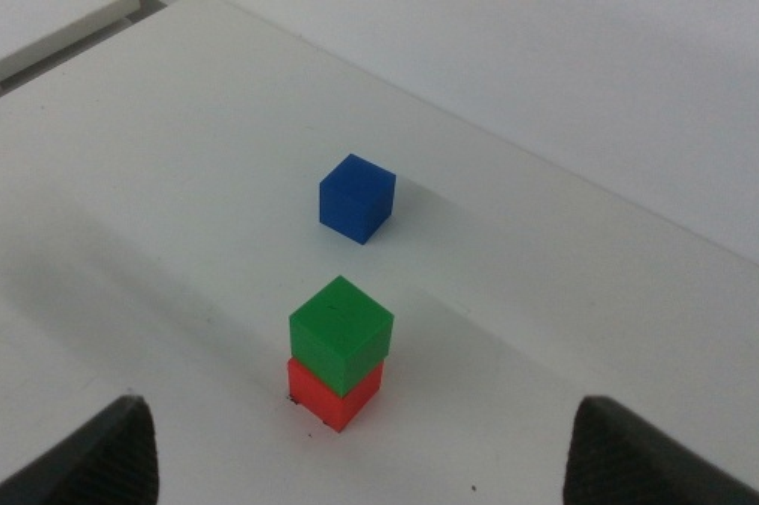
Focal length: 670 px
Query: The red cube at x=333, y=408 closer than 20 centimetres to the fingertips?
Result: Nope
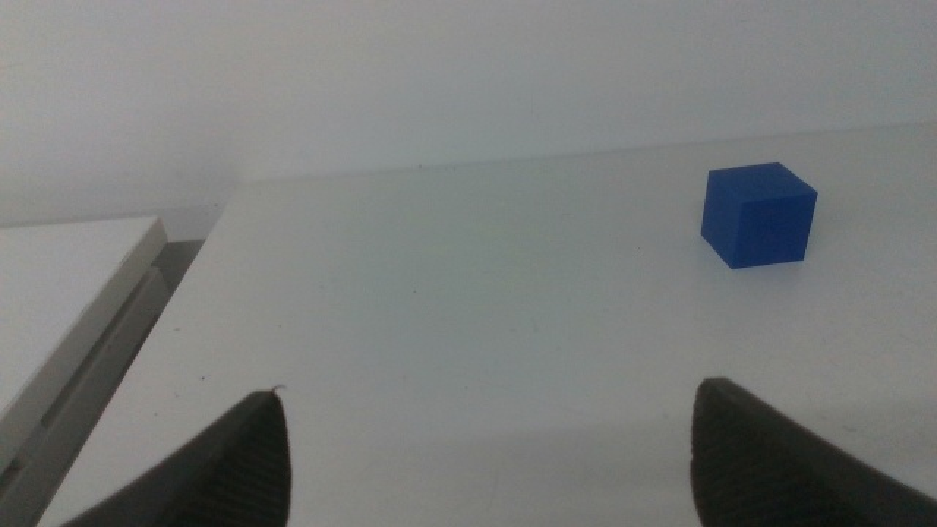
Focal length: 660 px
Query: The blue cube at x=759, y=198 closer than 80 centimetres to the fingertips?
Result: Yep
